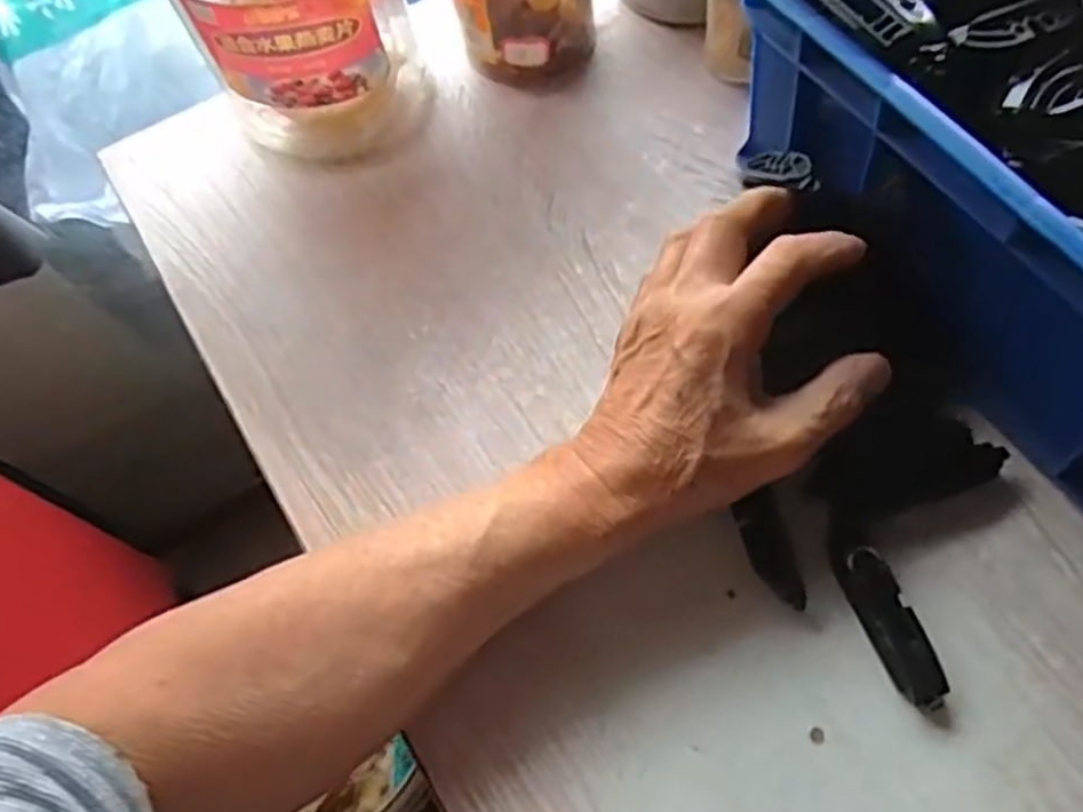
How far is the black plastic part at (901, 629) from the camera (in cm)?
35.2
